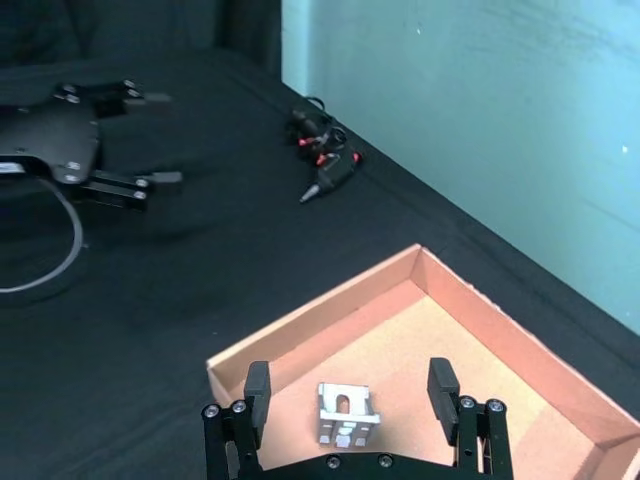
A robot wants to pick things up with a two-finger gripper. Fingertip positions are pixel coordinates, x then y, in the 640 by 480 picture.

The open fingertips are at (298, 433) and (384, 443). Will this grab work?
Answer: Yes

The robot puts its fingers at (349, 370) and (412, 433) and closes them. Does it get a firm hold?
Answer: No

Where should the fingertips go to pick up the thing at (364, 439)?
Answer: [[311, 401], [373, 475]]

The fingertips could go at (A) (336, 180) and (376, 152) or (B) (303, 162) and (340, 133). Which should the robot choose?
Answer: B

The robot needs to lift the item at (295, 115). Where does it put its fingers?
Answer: [[305, 173], [338, 196]]

